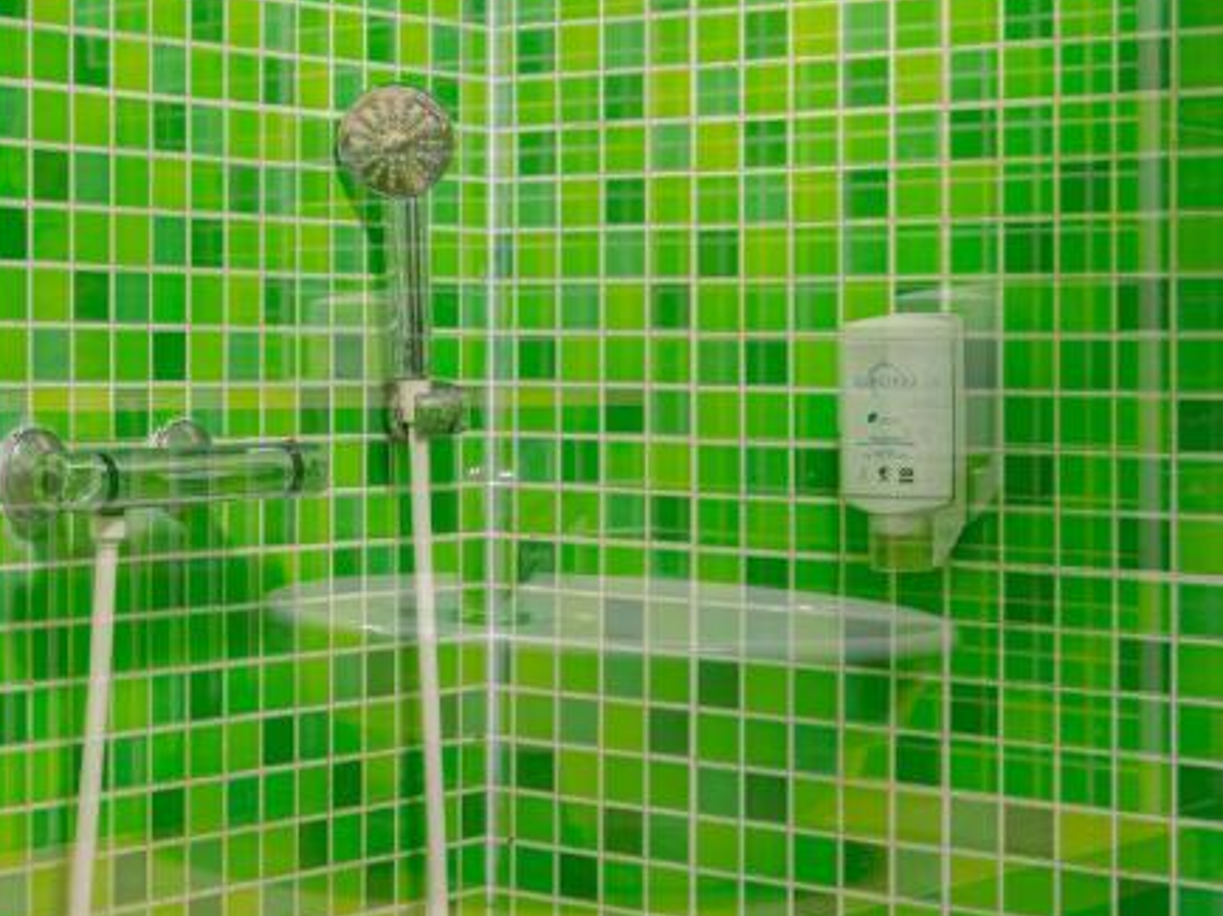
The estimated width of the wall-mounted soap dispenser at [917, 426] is 0.09 m.
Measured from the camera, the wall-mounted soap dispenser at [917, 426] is 2.06 m away.
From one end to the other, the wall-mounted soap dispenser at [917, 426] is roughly 0.15 m.
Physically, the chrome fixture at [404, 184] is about 0.21 m in length.
